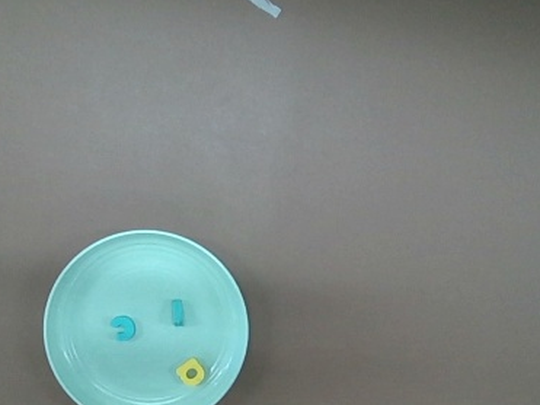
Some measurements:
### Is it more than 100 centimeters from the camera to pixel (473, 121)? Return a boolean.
False

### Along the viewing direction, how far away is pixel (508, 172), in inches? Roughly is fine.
23

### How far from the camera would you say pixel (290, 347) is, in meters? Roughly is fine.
0.57

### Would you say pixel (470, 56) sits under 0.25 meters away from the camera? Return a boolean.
False

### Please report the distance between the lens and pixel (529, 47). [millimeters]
594

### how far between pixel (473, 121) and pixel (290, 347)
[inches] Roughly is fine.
11

